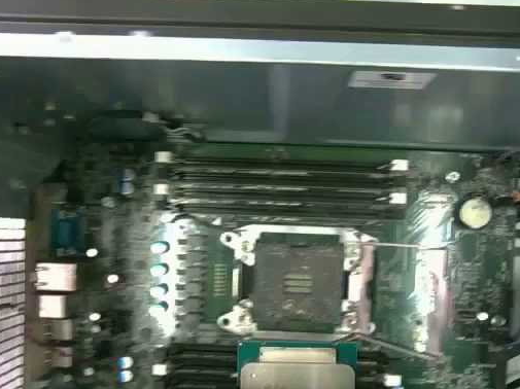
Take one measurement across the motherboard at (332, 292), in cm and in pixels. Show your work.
Physical span ≈ 32.6 cm
Endpoints: (74, 287), (510, 297)
Apparent span = √((510 - 74)² + (297 - 287)²) = 436 px
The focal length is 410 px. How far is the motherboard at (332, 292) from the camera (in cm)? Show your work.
Distance from the camera = focal length · physical span / apparent span = 410 · 32.6 / 436 = 30.7 cm
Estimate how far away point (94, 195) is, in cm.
30.5
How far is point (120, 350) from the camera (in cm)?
31.0
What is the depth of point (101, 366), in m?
0.311
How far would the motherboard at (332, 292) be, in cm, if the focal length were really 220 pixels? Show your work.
Distance from the camera = focal length · physical span / apparent span = 220 · 32.6 / 436 = 16.4 cm
